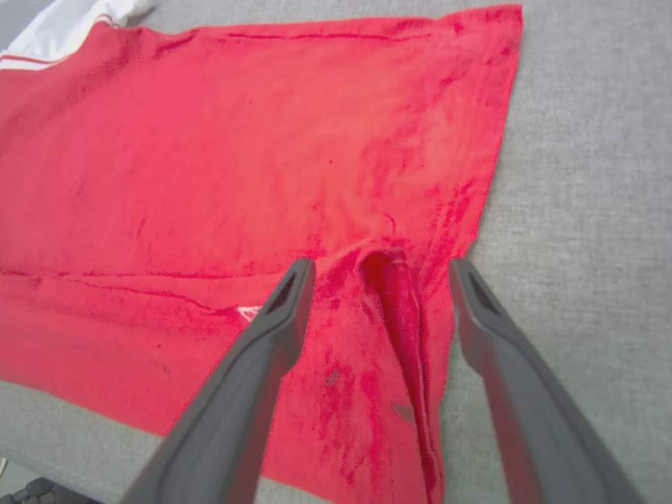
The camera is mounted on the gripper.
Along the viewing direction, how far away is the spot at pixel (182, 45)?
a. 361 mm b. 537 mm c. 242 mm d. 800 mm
c.
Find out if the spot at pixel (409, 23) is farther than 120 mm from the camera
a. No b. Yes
b.
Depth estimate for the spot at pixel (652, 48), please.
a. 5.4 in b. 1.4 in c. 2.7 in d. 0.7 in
a.
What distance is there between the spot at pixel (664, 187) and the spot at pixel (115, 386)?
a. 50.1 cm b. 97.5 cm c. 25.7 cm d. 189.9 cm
c.
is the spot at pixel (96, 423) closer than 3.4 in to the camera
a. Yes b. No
b.
